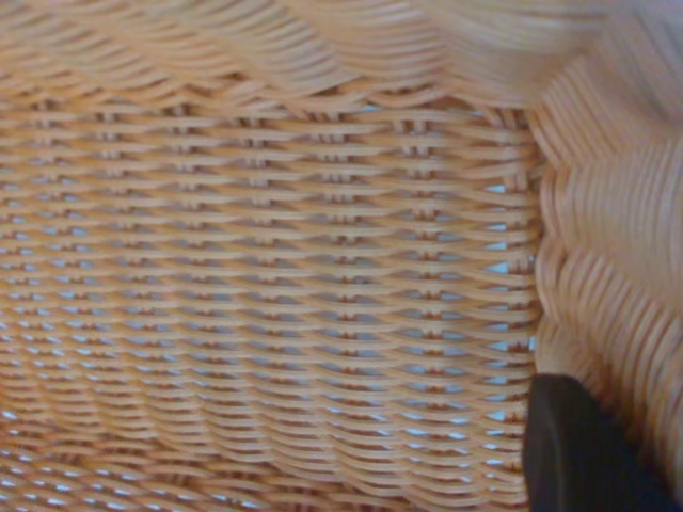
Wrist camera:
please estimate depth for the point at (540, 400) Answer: 11.2 centimeters
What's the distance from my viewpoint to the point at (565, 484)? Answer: 8.8 centimeters
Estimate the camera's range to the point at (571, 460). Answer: 9.4 centimeters
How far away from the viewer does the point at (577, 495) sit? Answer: 8.6 centimeters
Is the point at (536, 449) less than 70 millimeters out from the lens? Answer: no
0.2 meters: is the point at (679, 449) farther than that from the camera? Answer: no
